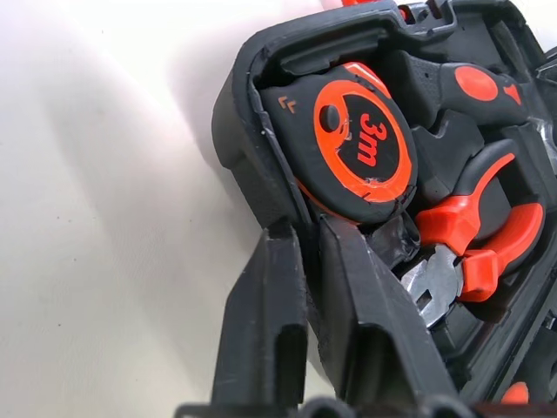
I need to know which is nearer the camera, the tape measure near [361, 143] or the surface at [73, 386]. The surface at [73, 386].
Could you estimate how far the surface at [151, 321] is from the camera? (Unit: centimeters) Around 10.3 cm.
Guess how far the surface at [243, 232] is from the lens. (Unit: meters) Around 0.122 m.
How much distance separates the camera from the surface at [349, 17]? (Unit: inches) Around 4.8 in.
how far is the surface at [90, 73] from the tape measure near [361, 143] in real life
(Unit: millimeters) Around 91 mm.
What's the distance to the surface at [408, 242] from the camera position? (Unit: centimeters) Around 12.3 cm.
